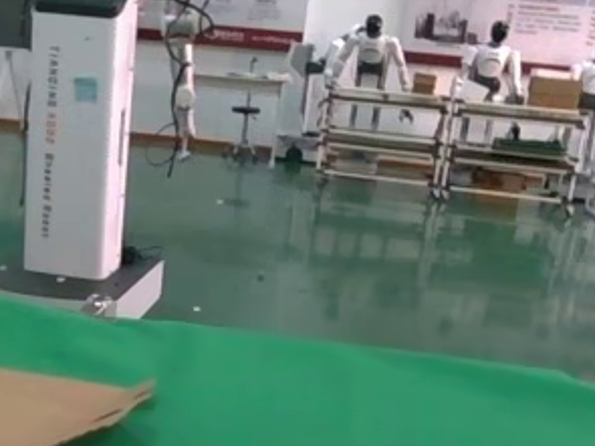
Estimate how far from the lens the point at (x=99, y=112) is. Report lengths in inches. 100
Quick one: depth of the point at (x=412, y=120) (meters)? 6.32
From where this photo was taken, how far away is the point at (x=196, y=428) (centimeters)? 57
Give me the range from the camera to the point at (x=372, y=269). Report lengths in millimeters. 4180
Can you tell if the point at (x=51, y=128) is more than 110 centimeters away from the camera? yes
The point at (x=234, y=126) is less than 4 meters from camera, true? no
